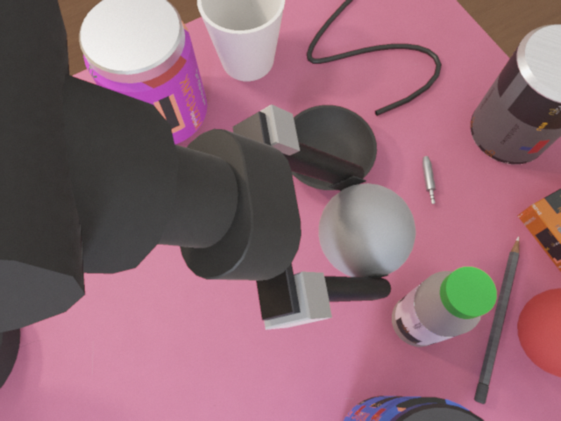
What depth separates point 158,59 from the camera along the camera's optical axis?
0.364 metres

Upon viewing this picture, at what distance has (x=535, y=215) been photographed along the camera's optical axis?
16.38 inches

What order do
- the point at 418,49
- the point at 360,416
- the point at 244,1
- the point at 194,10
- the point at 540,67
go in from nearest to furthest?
the point at 360,416, the point at 540,67, the point at 244,1, the point at 418,49, the point at 194,10

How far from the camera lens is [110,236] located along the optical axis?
0.156m

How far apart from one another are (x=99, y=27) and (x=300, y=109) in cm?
19.6

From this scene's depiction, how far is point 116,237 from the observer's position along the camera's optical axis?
158mm

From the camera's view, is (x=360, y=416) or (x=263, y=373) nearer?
(x=360, y=416)

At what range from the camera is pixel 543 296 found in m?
0.372

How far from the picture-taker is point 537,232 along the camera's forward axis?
0.424 m

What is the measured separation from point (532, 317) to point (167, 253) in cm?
30.0

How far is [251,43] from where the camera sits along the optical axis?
1.405 ft

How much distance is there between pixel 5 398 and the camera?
388 millimetres

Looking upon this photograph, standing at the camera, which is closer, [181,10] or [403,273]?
[403,273]

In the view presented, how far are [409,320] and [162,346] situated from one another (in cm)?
20.1

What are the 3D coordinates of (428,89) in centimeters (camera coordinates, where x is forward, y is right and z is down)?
(48.5, 14.8, -12.2)

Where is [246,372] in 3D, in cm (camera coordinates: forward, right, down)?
(39.4, -2.7, 13.2)

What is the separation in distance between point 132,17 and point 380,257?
0.864 ft
